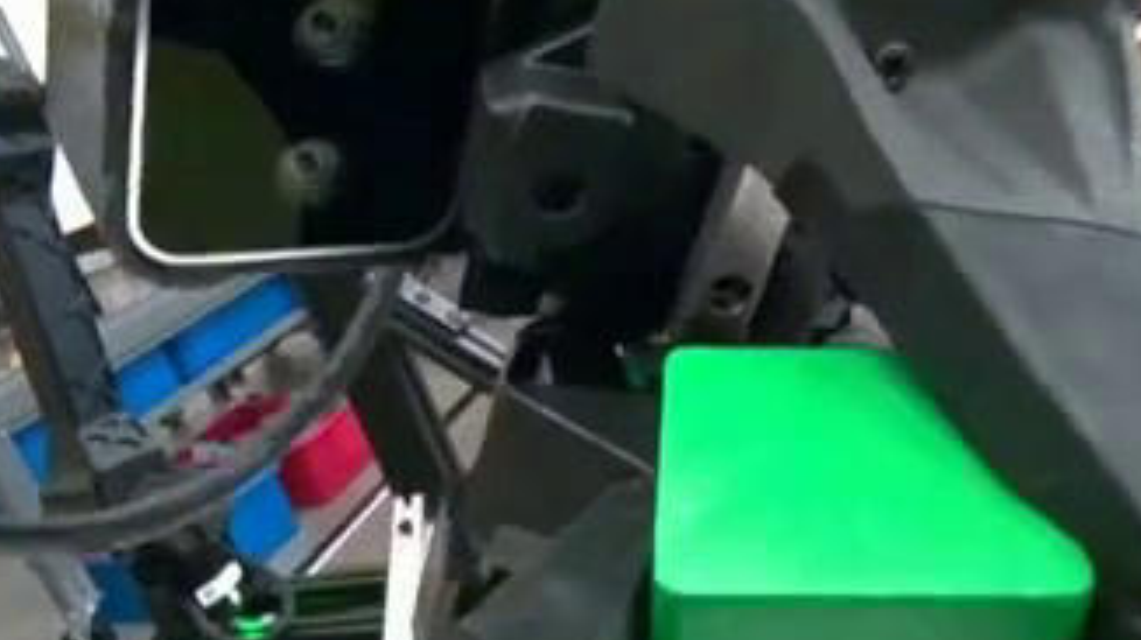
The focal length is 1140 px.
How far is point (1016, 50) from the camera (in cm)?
11.9
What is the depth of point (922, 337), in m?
0.096
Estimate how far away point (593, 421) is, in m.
0.147
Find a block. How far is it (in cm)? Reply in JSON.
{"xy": [838, 585], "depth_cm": 7.8}
